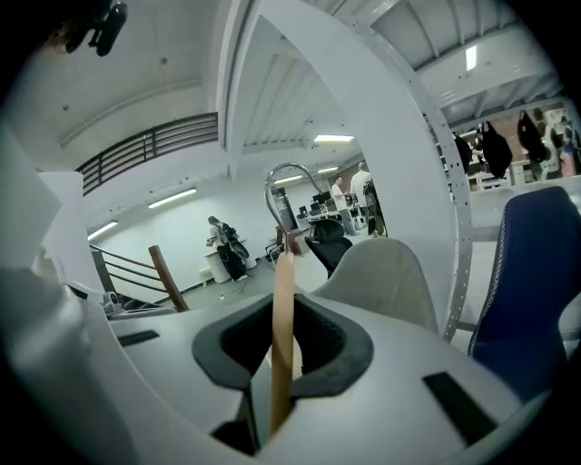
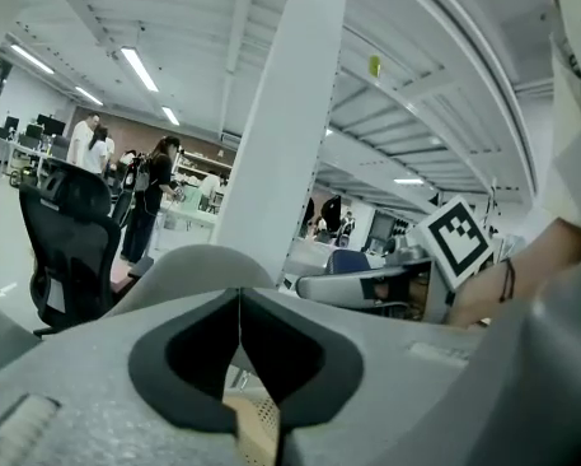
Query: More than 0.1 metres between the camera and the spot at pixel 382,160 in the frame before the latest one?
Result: yes
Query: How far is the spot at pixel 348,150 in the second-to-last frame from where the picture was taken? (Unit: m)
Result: 4.37
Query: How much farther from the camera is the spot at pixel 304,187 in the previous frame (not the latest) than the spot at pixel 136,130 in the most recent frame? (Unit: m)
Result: 2.68
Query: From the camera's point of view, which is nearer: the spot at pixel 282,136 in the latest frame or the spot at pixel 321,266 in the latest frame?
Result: spot at pixel 282,136 in the latest frame
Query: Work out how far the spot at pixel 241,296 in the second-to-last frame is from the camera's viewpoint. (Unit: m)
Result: 2.21
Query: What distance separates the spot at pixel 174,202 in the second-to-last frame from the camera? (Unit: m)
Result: 2.88
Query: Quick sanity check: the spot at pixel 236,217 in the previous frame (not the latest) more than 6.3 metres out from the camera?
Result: no
